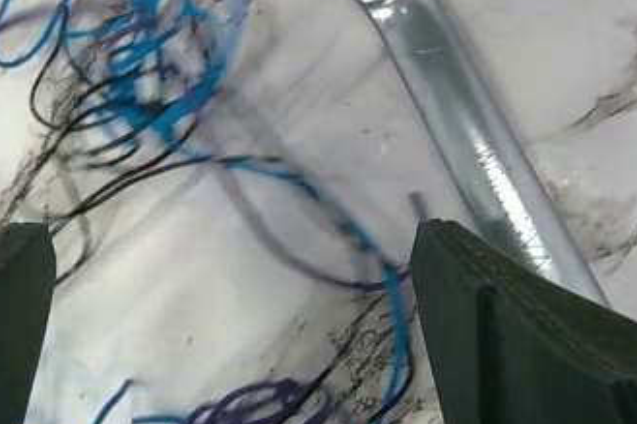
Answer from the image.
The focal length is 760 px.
Measured at the fingertips, my distance to the silver wrench @ [504, 196] is 0.068 meters.
